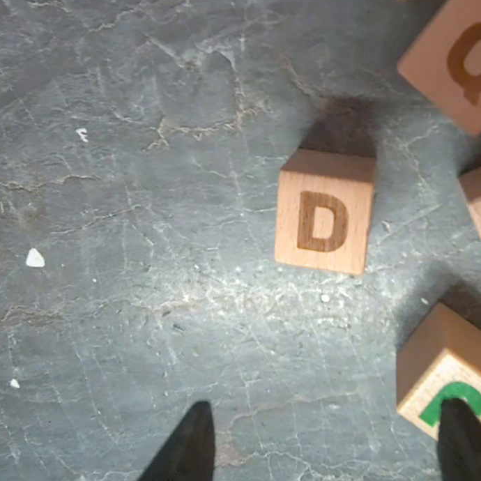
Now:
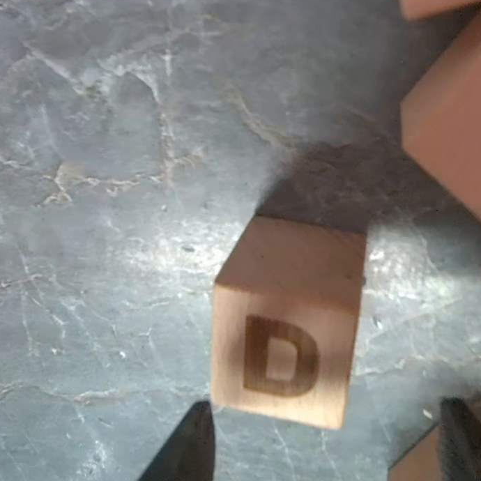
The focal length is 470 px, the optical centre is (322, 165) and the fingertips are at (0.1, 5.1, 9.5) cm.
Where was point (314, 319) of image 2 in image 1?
[345, 190]
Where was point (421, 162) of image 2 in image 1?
[409, 82]
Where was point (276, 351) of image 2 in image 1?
[320, 217]
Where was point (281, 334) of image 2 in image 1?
[323, 204]
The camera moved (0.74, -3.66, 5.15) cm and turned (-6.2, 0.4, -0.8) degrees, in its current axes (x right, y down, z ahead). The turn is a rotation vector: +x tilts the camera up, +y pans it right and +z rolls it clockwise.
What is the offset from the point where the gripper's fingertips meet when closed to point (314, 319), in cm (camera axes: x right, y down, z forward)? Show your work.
Match in image 1: (345, 190)
Lens distortion: small
With the camera's turn undone = (345, 190) rotated by (6.2, -0.4, 0.8) degrees = (342, 139)
Disparity in y = 139 - 319 = -180 px
Pixels from centre = 139 - 165 = -26 px
Depth = (focal length × move down - pixels from centre × move ahead) / disparity = (470 × (-3.66) - (-26) × 5.15) / (-180) = (-1720.2 - (-133.9)) / (-180) = -1586.3 / (-180) = 8.8 cm
Right of the camera ≈ -0.1 cm
Down from the camera ≈ 2.7 cm
Offset = (right, down, depth) - fingertips = (-0.1, 2.7, 8.8) - (0.1, 5.1, 9.5) = (-0.2, -2.4, -0.7) cm
Between the fingers? no
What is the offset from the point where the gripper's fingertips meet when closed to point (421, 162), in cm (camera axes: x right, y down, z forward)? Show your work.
Match in image 1: (409, 82)
Lens distortion: small
With the camera's turn undone = (409, 82) rotated by (6.2, -0.4, 0.8) degrees = (409, 30)
Disparity in y = 30 - 162 = -132 px
Pixels from centre = 30 - 165 = -135 px
Depth = (focal length × move down - pixels from centre × move ahead) / disparity = (470 × (-3.66) - (-135) × 5.15) / (-132) = (-1720.2 - (-695.25)) / (-132) = -1024.95 / (-132) = 7.8 cm
Right of the camera = (x - centre x) × depth / focal length = (421 - 322) × 7.8 / 470 = 1.6 cm
Down from the camera = (y - centre y) × depth / focal length = (162 - 165) × 7.8 / 470 = 0.0 cm
Offset = (right, down, depth) - fingertips = (1.6, 0.0, 7.8) - (0.1, 5.1, 9.5) = (1.5, -5.1, -1.7) cm
Between the fingers? no
